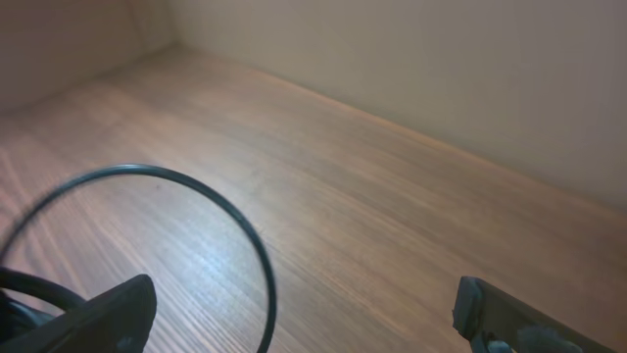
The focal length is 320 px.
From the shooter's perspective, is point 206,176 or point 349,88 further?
point 349,88

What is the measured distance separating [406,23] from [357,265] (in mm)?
431

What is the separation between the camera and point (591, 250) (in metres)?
0.467

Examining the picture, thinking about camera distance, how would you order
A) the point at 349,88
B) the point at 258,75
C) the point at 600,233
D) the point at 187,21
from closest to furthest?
the point at 600,233 < the point at 349,88 < the point at 258,75 < the point at 187,21

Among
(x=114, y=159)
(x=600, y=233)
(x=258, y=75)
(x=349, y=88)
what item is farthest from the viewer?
(x=258, y=75)

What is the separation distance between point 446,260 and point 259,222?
29.1cm

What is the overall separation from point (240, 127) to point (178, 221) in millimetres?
258

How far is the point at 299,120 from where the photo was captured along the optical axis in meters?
0.708

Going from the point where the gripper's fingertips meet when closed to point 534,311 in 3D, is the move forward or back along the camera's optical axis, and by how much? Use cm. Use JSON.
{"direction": "back", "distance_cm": 2.4}

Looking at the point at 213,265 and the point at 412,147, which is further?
the point at 412,147

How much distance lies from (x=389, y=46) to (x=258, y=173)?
1.152 feet

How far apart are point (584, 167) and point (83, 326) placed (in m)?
0.685

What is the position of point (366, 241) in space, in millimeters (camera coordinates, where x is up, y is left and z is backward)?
(-101, -87, -487)

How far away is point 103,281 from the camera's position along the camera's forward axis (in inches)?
17.63

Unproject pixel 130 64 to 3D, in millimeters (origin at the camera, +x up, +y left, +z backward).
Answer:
(324, 521, -916)

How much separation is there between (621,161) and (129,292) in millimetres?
670

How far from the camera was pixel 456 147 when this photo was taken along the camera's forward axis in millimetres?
633

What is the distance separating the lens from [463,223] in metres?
0.507

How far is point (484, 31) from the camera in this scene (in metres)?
0.501

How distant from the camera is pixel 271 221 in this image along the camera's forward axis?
0.518 m

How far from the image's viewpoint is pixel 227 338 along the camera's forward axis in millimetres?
392

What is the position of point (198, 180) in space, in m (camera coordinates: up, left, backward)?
(-0.009, 0.206, -0.584)

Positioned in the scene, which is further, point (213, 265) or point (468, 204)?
point (468, 204)

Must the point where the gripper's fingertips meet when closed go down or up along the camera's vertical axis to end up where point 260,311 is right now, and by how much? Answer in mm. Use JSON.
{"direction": "down", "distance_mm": 143}

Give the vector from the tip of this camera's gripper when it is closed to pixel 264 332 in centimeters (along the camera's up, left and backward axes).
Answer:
(-16.2, 5.8, -30.2)

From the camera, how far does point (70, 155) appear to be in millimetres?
643

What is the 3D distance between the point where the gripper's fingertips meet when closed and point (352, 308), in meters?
0.355
